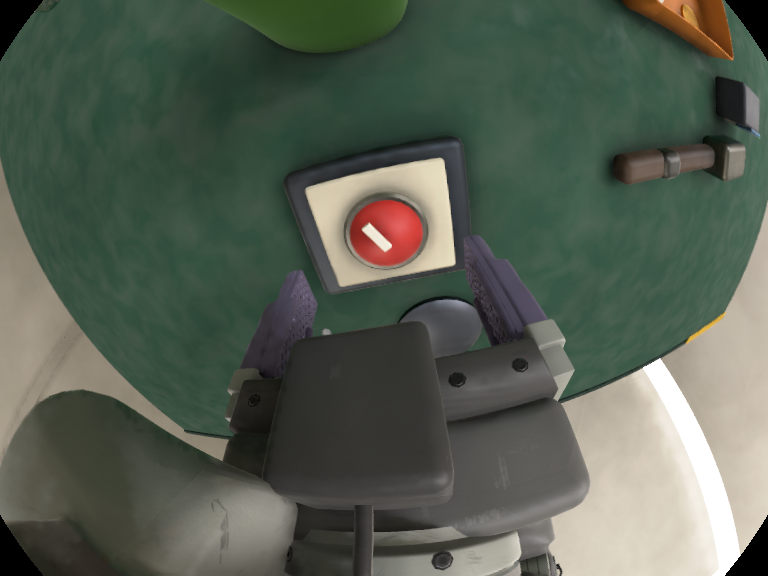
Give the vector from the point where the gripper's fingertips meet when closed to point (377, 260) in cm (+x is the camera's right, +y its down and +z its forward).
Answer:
(-0.5, -0.9, 1.7)

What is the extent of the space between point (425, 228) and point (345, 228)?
2.10 inches

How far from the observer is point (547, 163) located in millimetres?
178

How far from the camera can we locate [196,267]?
23.0 centimetres

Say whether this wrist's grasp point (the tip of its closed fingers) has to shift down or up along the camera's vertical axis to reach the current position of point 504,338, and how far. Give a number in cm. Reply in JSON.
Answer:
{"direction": "down", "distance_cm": 3.0}

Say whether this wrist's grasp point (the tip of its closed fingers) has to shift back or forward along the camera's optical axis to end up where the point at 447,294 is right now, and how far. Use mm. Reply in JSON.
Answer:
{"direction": "forward", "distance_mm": 99}

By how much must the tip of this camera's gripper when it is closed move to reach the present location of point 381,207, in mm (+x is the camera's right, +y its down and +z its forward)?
(-2, -40, 3)

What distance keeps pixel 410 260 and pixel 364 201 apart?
0.176ft

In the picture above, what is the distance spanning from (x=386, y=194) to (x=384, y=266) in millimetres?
53

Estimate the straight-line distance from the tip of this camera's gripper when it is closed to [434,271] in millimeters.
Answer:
70

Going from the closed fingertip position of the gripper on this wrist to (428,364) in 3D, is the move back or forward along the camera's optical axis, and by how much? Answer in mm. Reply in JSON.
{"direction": "back", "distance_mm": 111}

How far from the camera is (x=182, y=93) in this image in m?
0.131

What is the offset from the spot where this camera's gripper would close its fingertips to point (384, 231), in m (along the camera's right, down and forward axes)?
(0.000, -0.025, 0.003)

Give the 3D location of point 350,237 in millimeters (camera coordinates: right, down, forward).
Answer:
(-22, -34, 177)

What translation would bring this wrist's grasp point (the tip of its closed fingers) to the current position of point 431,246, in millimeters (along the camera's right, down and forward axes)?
(34, -21, 36)

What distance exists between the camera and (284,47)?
0.409 feet

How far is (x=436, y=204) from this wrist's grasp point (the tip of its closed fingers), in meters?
0.061

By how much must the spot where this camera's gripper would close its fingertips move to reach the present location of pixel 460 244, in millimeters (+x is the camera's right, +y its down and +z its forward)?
(58, -24, 42)

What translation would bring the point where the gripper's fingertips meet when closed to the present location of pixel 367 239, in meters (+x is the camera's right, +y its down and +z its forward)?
(-0.011, -0.021, 0.007)

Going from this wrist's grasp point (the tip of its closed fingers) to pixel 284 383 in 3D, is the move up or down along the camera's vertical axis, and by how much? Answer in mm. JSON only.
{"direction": "down", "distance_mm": 28}
